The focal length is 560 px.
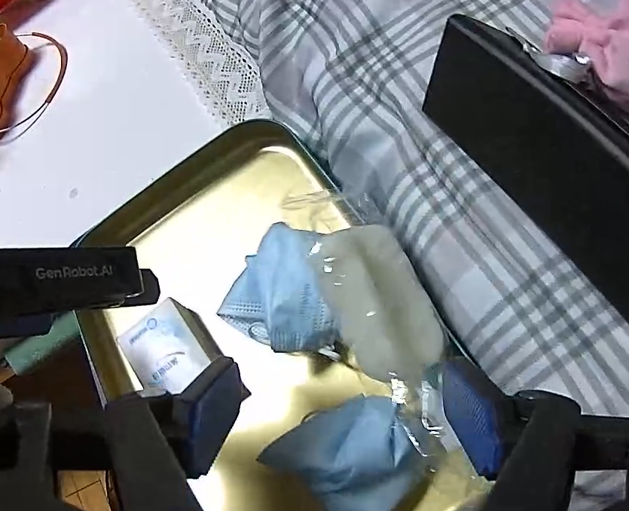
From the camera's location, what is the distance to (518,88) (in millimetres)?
233

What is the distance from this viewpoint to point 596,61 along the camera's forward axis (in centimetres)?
23.9

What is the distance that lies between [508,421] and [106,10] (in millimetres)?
657

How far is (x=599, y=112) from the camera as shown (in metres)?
0.22

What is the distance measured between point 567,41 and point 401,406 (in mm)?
202

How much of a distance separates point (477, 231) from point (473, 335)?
2.18 inches

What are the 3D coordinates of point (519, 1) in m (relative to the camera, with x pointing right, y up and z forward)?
(0.126, 0.158, 0.308)

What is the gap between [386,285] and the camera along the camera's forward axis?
0.945 feet

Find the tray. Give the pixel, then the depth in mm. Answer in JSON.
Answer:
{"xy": [196, 203], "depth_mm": 409}

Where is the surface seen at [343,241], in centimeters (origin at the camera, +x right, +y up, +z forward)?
(1.5, 0.7, 28.3)

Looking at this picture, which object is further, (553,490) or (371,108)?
(371,108)

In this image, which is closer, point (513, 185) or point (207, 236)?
point (513, 185)

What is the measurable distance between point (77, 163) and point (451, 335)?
1.254 ft

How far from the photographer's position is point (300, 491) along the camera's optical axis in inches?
12.25

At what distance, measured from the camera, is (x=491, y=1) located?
315mm

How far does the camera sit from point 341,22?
345mm

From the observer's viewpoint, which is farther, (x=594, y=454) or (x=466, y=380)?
(x=466, y=380)

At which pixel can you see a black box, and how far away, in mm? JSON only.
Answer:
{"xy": [571, 164], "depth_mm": 224}

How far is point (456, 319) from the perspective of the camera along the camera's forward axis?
296mm
